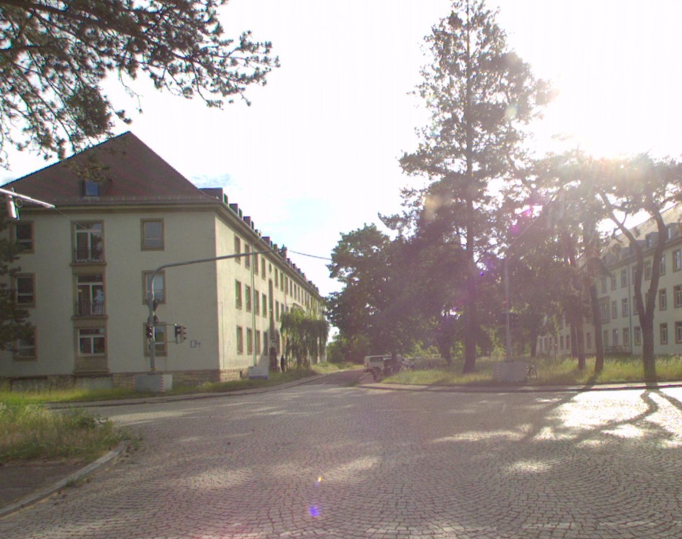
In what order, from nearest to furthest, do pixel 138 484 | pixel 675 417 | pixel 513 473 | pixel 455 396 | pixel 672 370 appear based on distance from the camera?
1. pixel 513 473
2. pixel 138 484
3. pixel 675 417
4. pixel 455 396
5. pixel 672 370

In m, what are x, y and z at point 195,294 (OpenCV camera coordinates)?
(-9.39, 1.83, 37.96)

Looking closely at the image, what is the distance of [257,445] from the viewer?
970cm

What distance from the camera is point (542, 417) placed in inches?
474

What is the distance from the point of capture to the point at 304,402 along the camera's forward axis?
781 inches

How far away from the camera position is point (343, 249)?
48321mm

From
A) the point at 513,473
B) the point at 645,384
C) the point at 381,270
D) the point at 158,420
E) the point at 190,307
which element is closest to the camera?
the point at 513,473

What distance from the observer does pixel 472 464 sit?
23.1 ft

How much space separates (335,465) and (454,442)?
102 inches

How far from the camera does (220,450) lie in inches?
374

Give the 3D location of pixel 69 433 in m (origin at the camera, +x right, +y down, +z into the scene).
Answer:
(-4.85, 2.98, 10.29)

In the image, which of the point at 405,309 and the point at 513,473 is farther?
the point at 405,309

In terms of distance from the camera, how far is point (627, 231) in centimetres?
2215

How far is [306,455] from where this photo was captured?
8.38 meters

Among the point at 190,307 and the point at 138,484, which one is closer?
the point at 138,484

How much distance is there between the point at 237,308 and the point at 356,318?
9.87 m

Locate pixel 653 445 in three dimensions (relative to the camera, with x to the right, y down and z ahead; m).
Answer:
(5.02, 2.75, 7.73)

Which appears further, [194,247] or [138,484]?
[194,247]

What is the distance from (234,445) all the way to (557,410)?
8376 millimetres

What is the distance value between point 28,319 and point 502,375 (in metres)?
31.3

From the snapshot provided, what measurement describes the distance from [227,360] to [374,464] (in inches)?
1294

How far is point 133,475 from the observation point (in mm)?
7815

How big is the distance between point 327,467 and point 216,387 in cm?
2845
